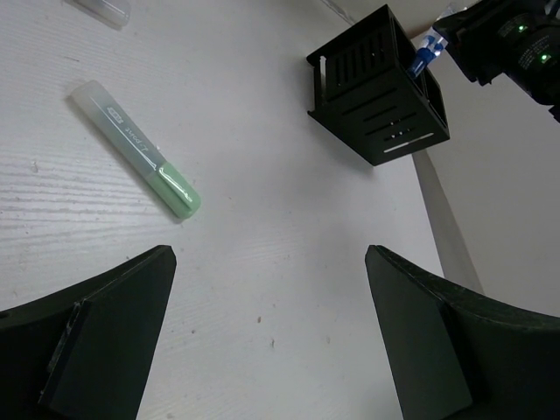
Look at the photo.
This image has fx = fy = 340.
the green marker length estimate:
12 centimeters
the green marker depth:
25 centimeters
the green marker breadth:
2 centimeters
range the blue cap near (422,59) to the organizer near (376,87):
8 centimeters
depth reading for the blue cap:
44 centimeters
